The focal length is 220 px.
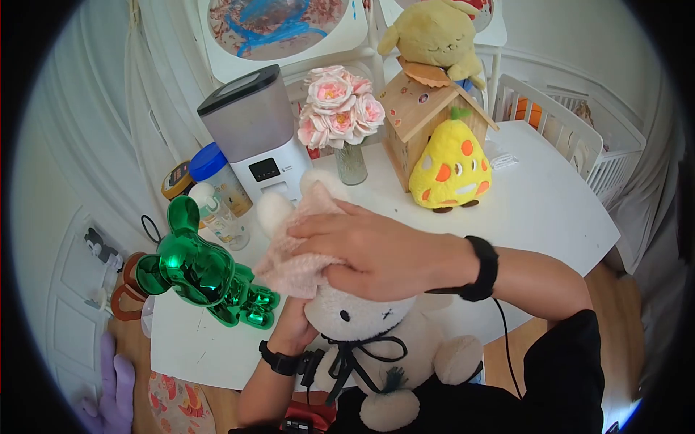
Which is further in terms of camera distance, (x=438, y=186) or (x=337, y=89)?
(x=438, y=186)

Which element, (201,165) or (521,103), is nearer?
(201,165)

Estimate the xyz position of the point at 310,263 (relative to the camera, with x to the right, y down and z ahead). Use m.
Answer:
(-0.039, 0.046, 0.199)

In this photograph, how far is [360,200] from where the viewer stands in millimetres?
538

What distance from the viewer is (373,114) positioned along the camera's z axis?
419 millimetres

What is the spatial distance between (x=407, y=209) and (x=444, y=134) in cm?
18.6

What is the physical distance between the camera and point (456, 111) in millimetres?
355

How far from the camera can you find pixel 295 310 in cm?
24.8

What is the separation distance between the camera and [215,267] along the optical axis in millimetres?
258

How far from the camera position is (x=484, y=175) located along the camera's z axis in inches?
16.30

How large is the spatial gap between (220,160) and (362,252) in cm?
43.9

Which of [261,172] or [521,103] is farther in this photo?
[521,103]

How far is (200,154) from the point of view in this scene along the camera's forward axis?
45.9 cm

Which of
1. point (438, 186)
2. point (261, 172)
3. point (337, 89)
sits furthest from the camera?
point (261, 172)

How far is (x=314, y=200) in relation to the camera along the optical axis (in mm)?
267

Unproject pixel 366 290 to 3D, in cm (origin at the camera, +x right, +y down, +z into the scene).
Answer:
(1.1, 6.4, 17.5)

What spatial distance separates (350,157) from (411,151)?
0.482 feet

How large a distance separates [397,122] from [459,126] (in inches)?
5.12

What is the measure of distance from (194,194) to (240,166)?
0.414ft

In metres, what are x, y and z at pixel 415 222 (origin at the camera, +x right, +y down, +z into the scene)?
(0.131, 0.022, 0.457)

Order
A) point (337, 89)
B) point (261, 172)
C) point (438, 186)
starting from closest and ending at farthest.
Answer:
1. point (337, 89)
2. point (438, 186)
3. point (261, 172)

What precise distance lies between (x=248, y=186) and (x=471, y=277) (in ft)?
1.617

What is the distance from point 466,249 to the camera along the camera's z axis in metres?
0.181
